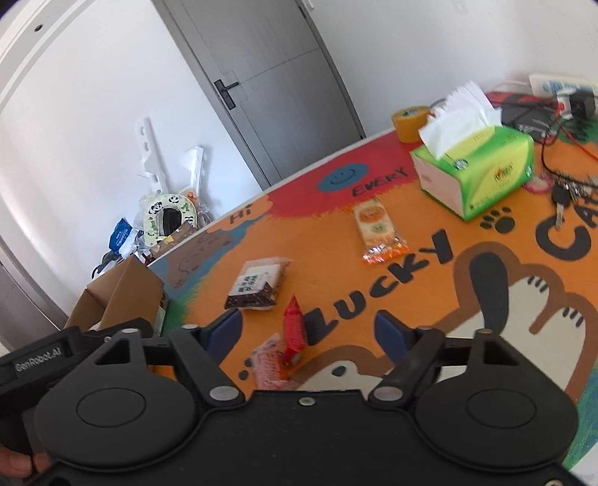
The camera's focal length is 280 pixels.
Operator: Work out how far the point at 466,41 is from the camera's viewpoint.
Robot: 0.54 m.
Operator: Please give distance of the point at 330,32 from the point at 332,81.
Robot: 0.41 m.
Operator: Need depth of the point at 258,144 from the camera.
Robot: 1.84 m.
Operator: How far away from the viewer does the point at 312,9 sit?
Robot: 1.30 m.
